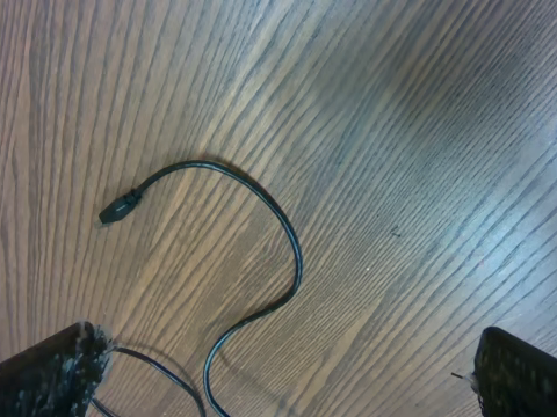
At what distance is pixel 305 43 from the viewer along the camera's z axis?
207mm

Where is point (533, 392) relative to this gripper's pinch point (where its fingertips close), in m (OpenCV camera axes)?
(0.046, 0.002, -0.023)

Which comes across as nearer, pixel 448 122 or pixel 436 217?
pixel 448 122

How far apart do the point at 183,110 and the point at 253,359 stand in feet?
0.72

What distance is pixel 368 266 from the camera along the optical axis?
0.26m

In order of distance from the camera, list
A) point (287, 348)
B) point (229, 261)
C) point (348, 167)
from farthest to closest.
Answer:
point (287, 348), point (229, 261), point (348, 167)

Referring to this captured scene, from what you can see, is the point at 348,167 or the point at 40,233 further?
the point at 40,233

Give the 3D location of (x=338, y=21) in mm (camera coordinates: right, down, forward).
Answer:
(32, -100, 198)

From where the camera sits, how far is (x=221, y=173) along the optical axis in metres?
0.26

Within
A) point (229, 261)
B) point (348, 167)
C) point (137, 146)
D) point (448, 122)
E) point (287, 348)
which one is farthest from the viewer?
point (287, 348)

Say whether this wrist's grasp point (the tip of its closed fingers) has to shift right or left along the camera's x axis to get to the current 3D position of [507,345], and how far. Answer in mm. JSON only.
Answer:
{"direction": "right", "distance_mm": 47}

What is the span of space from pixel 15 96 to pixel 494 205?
0.32 metres

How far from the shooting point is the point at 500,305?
0.833 ft

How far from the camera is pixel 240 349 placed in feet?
1.08

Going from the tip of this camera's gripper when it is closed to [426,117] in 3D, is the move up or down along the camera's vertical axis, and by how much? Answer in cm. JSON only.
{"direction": "up", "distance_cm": 8.6}

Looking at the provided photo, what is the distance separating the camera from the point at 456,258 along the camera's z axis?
24.5cm

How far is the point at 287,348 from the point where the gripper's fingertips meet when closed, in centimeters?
23.7

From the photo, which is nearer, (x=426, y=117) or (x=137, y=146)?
(x=426, y=117)

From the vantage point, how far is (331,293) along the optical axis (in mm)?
281

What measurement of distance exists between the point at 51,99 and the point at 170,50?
0.317 ft

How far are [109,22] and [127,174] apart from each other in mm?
99

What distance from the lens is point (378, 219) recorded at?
0.804 ft

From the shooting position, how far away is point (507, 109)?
19.8 cm

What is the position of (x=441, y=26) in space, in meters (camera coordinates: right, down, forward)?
(0.084, -0.094, 0.188)

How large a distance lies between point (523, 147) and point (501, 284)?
0.315 feet

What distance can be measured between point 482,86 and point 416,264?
0.12 meters

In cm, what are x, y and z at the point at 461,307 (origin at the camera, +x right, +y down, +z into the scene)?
(13.0, 7.1, 26.1)
